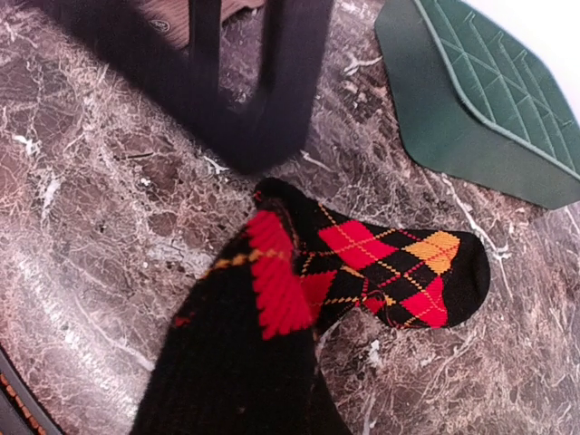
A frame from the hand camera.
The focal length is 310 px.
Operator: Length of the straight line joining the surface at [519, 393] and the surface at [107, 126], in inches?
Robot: 16.5 in
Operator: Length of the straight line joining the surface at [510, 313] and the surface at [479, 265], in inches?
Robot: 3.6 in
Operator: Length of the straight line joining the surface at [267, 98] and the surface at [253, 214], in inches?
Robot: 5.6 in
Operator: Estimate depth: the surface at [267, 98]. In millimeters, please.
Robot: 53 mm
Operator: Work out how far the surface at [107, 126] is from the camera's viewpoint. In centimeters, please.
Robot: 18.4 cm
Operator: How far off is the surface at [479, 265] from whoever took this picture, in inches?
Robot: 7.9 in
